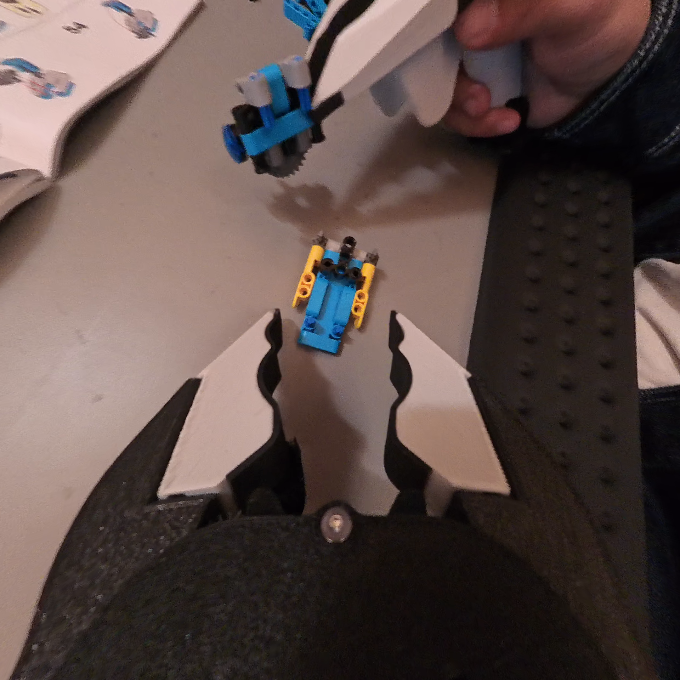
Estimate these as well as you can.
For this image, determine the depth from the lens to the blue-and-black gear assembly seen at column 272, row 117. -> About 11.3 centimeters.
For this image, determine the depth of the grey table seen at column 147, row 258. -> About 15.6 centimeters.
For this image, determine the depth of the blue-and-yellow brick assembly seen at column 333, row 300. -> About 16.7 centimeters.
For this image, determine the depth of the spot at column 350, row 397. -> About 16.0 centimeters.
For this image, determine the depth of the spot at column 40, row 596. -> About 10.6 centimeters.
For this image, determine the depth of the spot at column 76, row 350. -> About 13.7 centimeters.
